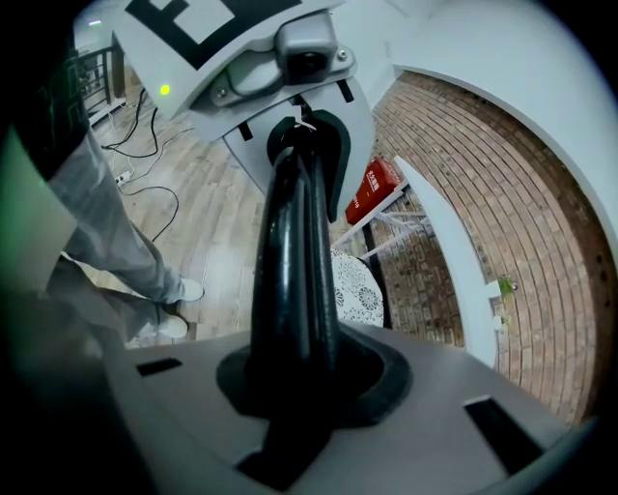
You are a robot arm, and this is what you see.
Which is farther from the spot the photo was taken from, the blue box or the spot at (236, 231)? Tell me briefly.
I can't tell, because I don't see any blue box.
